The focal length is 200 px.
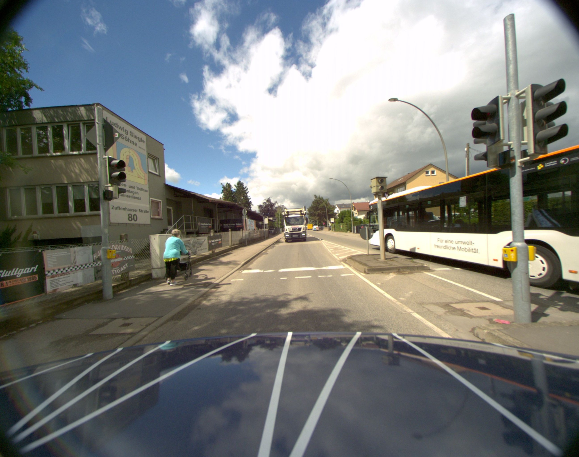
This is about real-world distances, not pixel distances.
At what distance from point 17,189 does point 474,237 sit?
20.5m

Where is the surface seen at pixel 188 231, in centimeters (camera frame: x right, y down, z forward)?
(-786, 9, 1570)

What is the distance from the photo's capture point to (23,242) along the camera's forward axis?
10.8 meters

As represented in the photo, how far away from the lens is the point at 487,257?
5308 mm

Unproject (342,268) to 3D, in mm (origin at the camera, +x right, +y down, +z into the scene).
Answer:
(1998, 1444, 7792)

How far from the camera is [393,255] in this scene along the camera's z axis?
10276 millimetres

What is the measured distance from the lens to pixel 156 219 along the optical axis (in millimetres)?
14631

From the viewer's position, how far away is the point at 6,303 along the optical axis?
10.4 feet

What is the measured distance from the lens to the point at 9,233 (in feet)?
35.4

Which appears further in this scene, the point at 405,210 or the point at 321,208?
the point at 321,208

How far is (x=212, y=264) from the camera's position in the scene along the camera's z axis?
945cm

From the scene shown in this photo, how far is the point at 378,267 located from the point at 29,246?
57.1 ft

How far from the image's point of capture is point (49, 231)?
1073 centimetres

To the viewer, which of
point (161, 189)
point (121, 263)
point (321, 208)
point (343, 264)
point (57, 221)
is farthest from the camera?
point (321, 208)

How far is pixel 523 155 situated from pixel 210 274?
814 centimetres

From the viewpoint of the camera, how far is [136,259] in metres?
5.84

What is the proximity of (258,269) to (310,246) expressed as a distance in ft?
30.6

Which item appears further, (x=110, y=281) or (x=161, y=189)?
(x=161, y=189)

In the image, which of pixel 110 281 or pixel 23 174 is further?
pixel 23 174

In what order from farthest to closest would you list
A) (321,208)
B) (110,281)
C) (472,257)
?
(321,208) → (472,257) → (110,281)

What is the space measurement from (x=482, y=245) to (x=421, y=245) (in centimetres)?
243

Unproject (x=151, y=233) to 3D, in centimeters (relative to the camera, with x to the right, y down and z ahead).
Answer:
(-952, 20, 1388)

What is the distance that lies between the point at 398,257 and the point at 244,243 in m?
15.2
